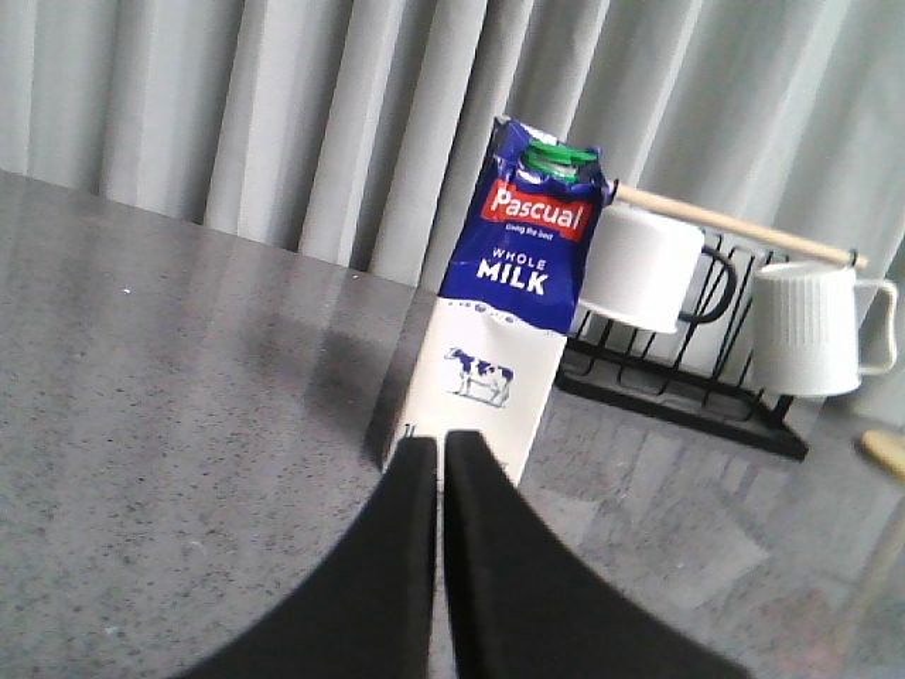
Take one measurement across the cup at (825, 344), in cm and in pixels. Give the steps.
Actual span: about 10.8 cm
Opposite edges: (825, 263), (825, 395)
Span in pixels = 395 - 263 = 132 px
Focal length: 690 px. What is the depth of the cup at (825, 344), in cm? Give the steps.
Distance = focal length * actual span / span in pixels = 690 * 10.8 / 132 = 56.5 cm
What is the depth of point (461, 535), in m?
0.09
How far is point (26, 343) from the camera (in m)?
0.41
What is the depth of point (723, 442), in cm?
60.5
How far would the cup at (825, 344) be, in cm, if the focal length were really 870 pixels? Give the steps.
Distance = focal length * actual span / span in pixels = 870 * 10.8 / 132 = 71.2 cm
